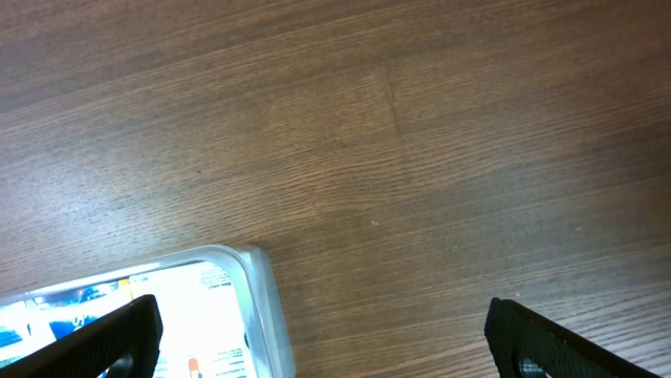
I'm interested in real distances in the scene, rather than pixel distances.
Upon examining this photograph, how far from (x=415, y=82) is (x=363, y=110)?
4.6 centimetres

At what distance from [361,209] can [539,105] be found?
0.160 m

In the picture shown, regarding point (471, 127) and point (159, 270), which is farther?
point (471, 127)

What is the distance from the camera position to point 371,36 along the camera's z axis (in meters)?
0.266

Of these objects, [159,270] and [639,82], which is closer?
[159,270]

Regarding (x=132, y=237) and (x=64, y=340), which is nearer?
(x=64, y=340)

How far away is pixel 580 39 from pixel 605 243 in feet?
0.520

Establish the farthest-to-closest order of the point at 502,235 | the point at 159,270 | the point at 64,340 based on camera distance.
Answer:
the point at 502,235 > the point at 159,270 > the point at 64,340

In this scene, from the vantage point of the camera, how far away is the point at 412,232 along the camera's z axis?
25.9cm

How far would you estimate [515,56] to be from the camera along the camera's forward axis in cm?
26.3

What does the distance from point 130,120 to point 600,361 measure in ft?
1.001

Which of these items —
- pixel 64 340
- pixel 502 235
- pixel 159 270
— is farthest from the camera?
pixel 502 235

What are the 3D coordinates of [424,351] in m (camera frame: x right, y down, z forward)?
(0.069, 0.123, 0.255)

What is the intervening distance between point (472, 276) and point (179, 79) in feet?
0.899

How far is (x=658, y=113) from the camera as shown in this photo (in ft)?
0.851

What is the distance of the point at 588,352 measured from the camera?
0.063m

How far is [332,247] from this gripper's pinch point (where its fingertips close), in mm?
165

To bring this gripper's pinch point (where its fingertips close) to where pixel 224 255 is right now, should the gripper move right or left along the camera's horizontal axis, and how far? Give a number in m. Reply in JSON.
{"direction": "left", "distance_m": 0.071}

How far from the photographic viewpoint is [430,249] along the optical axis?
25.8 cm

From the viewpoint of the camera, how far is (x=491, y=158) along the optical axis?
0.260 meters

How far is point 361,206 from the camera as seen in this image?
261mm

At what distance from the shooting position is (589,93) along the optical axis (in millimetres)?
261

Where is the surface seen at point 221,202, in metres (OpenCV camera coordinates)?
(-0.086, 0.011, 0.263)

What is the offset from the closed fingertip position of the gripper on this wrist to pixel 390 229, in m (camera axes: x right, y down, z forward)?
(0.044, -0.003, 0.165)

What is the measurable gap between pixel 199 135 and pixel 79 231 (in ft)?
0.396

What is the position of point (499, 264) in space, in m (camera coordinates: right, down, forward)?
(0.127, 0.058, 0.257)

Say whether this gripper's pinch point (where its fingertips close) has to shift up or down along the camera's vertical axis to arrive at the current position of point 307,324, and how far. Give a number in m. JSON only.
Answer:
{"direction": "down", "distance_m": 0.069}
